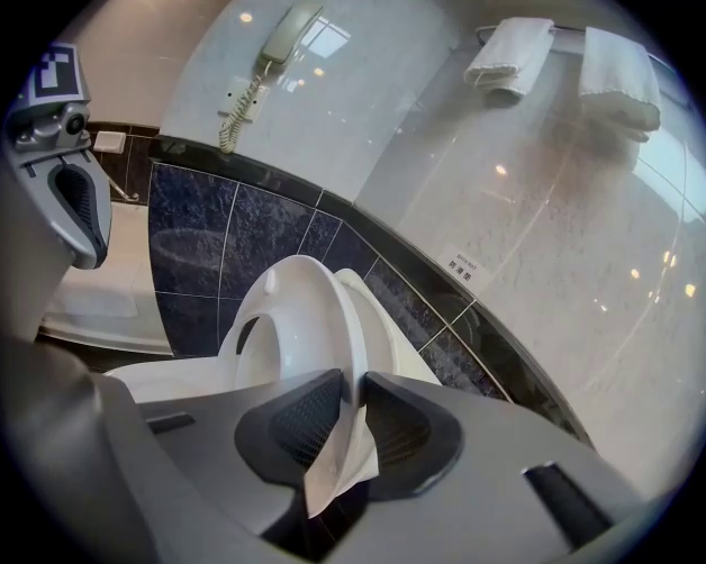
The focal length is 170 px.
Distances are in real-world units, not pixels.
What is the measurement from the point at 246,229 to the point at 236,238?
42mm

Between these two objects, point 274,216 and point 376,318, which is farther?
point 274,216

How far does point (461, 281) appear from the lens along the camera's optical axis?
0.890ft

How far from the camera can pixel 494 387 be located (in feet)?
0.653

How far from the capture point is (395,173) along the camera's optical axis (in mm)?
414

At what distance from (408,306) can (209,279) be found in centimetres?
60.7

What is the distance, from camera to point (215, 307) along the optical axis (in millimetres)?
536

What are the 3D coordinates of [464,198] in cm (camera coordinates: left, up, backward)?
(-21.5, 16.3, -27.4)

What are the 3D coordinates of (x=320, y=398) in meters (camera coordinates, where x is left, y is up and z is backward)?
(0.018, -0.065, -0.082)

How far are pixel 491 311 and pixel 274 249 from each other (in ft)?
1.924

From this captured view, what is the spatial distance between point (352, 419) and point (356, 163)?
0.581 meters

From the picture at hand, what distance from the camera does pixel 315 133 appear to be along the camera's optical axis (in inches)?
13.98

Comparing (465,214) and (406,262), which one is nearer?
(465,214)

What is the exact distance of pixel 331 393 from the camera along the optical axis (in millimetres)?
92

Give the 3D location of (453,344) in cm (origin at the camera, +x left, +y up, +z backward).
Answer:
(-18.0, -11.1, -26.6)

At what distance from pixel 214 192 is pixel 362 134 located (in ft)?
1.420

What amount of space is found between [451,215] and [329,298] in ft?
0.999

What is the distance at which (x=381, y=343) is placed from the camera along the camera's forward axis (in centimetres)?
16.1

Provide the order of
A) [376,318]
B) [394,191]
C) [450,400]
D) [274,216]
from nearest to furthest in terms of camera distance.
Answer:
[450,400] < [376,318] < [394,191] < [274,216]

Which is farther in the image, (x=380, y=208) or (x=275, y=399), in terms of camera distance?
(x=380, y=208)

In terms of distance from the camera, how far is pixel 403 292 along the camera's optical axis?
362mm

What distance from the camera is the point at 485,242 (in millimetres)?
244

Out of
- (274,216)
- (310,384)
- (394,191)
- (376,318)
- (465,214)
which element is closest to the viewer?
(310,384)
